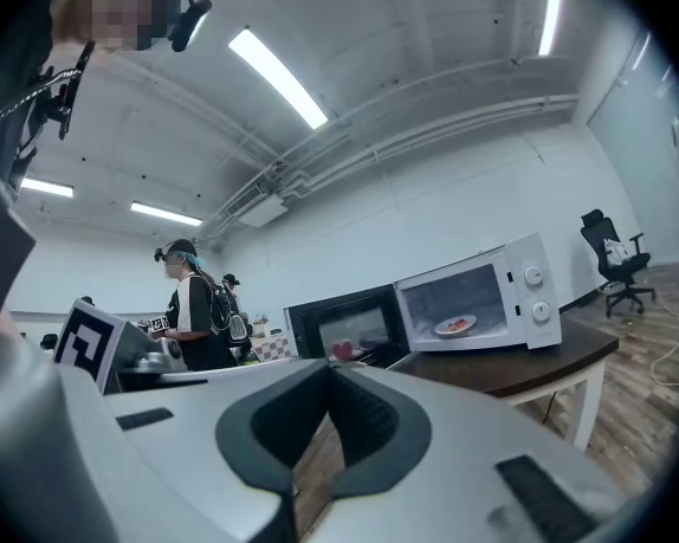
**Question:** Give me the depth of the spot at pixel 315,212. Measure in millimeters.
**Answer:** About 2971 millimeters

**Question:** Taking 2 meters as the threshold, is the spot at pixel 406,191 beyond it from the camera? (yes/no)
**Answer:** Yes

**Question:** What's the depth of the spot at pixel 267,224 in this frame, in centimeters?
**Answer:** About 343.4 centimeters

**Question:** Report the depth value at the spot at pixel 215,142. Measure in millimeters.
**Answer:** About 1809 millimeters

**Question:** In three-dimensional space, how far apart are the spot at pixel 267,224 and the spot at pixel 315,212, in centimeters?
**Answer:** About 115.0 centimeters

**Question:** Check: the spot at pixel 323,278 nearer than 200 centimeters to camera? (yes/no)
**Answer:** No

